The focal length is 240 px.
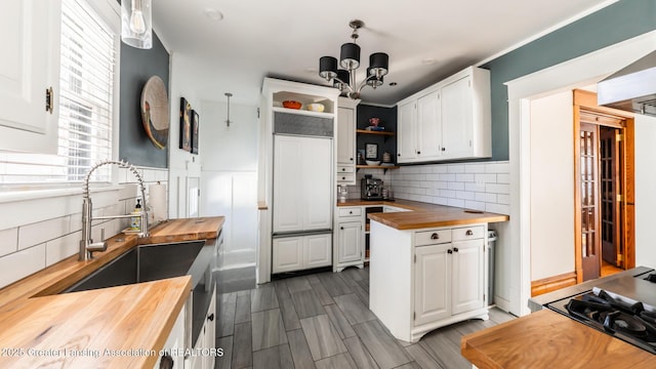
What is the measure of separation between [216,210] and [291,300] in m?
2.05

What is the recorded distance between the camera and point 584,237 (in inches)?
108

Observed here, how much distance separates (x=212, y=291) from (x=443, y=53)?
2.85 metres

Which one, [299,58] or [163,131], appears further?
[299,58]

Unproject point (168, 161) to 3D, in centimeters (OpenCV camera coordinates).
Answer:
(-159, -23, 239)

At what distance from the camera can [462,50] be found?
2.34 metres

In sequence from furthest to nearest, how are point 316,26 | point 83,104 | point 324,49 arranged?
point 324,49, point 316,26, point 83,104

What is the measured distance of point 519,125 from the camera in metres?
2.15

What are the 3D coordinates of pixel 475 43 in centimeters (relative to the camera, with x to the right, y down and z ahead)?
(136, -130, 221)

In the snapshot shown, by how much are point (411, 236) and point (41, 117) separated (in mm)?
1919

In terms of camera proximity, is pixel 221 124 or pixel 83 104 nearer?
pixel 83 104

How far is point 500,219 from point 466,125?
975 mm

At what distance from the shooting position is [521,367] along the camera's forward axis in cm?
52

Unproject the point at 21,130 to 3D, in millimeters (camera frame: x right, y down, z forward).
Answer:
(-839, -147, 653)

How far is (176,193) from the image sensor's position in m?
2.63

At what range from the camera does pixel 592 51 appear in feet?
5.59

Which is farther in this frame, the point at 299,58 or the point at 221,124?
the point at 221,124

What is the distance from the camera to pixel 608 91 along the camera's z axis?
0.87m

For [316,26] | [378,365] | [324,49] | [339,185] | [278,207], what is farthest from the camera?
[339,185]

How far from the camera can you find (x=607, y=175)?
324 cm

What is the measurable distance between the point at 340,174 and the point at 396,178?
1.15 m

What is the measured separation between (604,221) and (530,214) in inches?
91.1

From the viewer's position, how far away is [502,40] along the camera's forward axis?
215 cm
